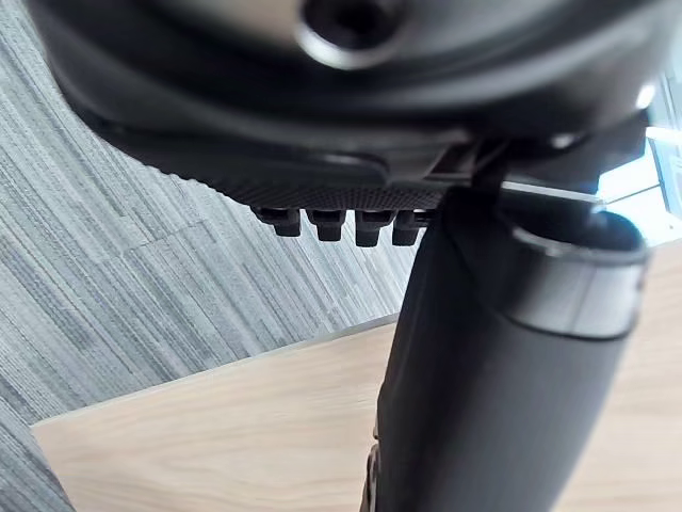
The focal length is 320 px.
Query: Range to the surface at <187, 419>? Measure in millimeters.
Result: 244 mm.
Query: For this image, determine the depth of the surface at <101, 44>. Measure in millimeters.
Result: 39 mm.
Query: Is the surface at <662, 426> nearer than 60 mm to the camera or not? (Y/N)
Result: N.
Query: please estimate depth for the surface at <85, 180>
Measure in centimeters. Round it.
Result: 68 cm.
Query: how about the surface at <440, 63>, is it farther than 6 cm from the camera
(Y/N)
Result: N.
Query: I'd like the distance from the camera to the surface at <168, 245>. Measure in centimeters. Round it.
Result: 79 cm.
